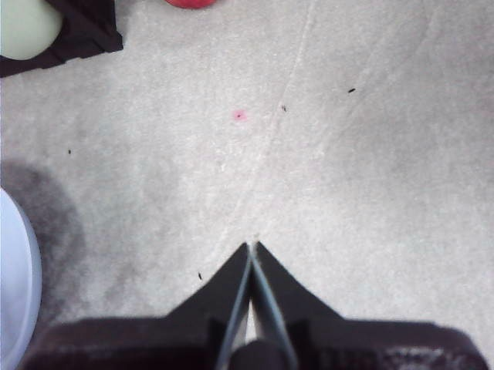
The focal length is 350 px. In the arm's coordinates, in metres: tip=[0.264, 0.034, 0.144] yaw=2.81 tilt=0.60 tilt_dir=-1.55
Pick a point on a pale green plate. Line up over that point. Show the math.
Pale green plate: at (27, 26)
Where the gripper would land: (291, 251)
Error right in the picture ≈ -0.174 m
Error up in the picture ≈ 0.153 m
Picture right, in the arm's axes = (cos(yaw), sin(yaw)) = (cos(2.81), sin(2.81)) = (-0.946, 0.326)
Picture up, in the arm's axes = (-sin(yaw), cos(yaw)) = (-0.326, -0.946)
Move = error right × picture right + error up × picture up = -0.174 × (-0.946, 0.326) + 0.153 × (-0.326, -0.946) = (0.115, -0.201) m
Target = tip + move = (0.264, 0.034) + (0.115, -0.201) = (0.379, -0.167) m
Distance to move = √(0.115² + (-0.201)²) = 0.232 m
Lined up already (within 0.02 m)? 0.232 ≥ 0.02, so no
